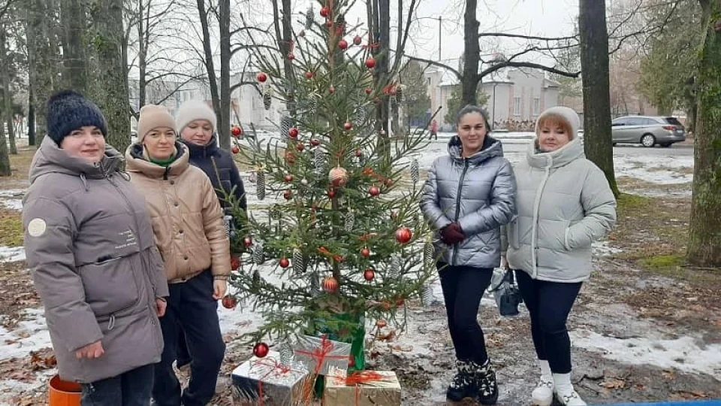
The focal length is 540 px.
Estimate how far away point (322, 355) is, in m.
3.465
